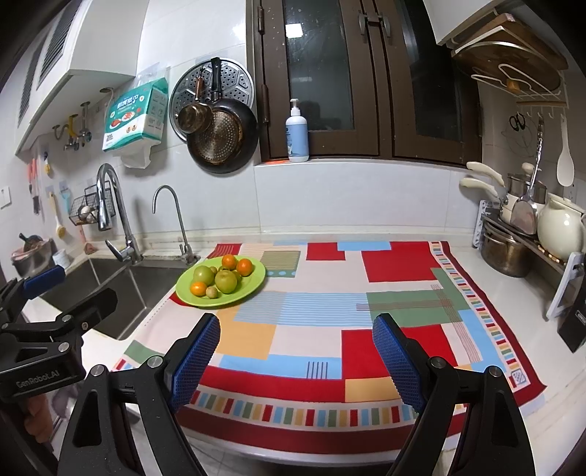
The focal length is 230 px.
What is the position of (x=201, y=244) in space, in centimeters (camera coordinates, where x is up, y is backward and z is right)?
(2.5, -72.6, -32.5)

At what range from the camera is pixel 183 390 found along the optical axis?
6.6 cm

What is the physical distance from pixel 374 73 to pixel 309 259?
61.2 cm

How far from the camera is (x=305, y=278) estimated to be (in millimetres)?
523

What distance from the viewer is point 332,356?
1.037 feet

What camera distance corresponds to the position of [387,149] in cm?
60.0

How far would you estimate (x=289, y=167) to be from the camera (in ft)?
1.98

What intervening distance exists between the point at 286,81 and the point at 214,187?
405mm

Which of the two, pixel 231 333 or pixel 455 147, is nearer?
pixel 231 333

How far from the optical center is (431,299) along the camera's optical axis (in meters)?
0.41

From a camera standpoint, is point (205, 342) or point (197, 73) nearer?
point (205, 342)

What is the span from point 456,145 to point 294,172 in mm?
551

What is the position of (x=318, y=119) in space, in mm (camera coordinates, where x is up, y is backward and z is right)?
(403, -598, 68)

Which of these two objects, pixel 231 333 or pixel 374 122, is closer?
pixel 231 333

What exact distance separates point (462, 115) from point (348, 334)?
0.77 metres

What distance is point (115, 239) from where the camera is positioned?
2.630ft

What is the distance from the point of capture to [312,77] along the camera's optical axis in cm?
53.8
